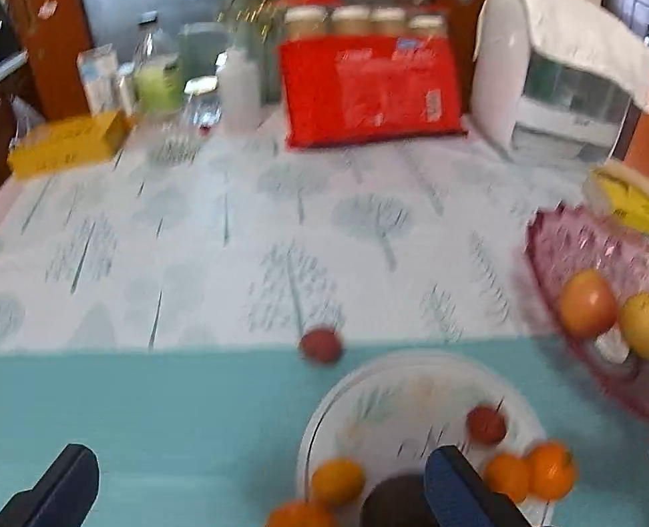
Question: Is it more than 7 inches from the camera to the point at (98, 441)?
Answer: Yes

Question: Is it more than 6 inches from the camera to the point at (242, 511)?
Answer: Yes

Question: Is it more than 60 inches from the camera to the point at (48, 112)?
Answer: No

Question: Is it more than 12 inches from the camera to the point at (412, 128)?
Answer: Yes

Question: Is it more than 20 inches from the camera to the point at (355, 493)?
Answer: No

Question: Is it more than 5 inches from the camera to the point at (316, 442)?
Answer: Yes

